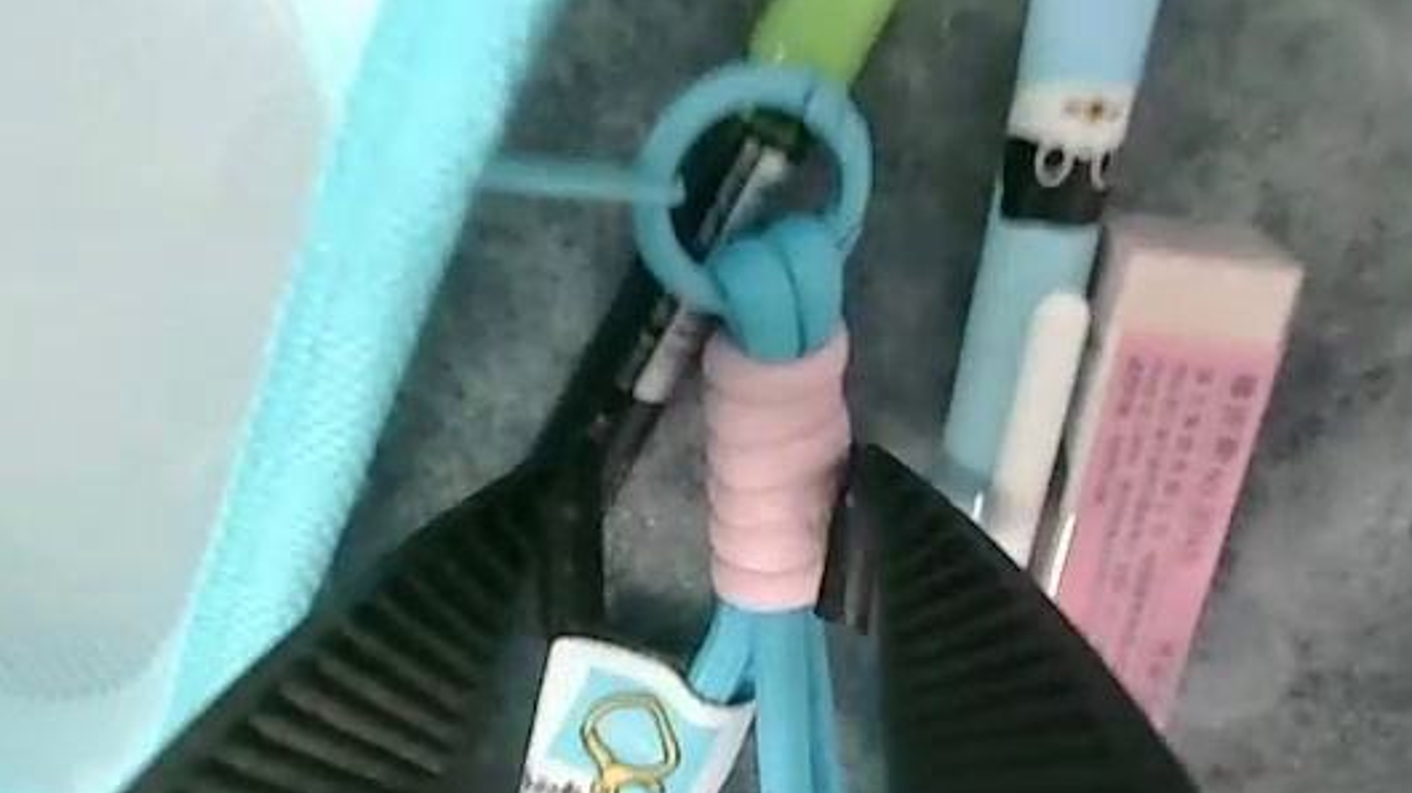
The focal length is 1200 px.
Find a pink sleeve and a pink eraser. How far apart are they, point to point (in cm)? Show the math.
Pink sleeve: at (780, 457), depth ≈ 12.1 cm
Pink eraser: at (1183, 457), depth ≈ 12.4 cm
Offset in the image plane ≈ 4.2 cm
Depth offset = 12.4 - 12.1 = 0.3 cm
Distance = sqrt(offset in the image plane^2 + depth offset^2) = sqrt(4.2^2 + 0.3^2) = 4.2 cm
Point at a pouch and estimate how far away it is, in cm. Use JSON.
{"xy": [118, 188], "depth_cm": 12.5}
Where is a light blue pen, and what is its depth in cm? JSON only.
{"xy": [1103, 54], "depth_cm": 11.4}
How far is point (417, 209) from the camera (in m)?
0.10
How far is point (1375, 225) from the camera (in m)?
0.12
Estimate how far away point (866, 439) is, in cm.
13.5
